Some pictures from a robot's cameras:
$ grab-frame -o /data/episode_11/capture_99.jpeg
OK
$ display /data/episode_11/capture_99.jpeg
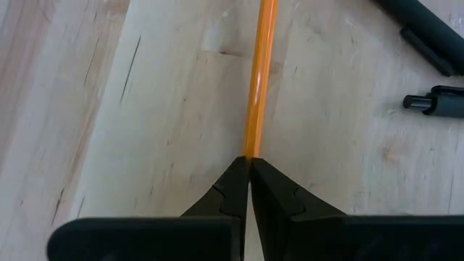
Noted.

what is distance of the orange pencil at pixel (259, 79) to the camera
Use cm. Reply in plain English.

Around 10.6 cm.

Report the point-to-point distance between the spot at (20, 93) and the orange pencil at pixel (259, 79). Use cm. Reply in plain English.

Just about 12.4 cm.

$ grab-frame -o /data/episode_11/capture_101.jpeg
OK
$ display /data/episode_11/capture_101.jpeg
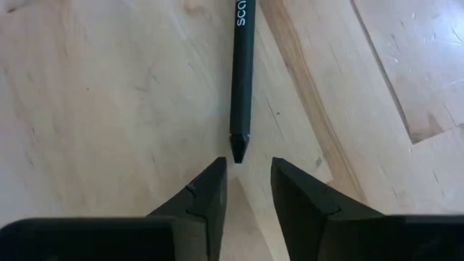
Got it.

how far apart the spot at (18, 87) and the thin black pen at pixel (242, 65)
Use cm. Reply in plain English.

Looks like 11.0 cm.

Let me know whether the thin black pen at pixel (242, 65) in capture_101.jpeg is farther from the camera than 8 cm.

yes

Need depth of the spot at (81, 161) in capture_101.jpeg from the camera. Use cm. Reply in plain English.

11.3 cm or so.

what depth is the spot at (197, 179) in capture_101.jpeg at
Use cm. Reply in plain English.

The camera is 8.1 cm from the spot at (197, 179) in capture_101.jpeg.

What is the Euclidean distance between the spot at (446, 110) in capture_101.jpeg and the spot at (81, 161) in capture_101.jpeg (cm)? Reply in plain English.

Roughly 18.1 cm.

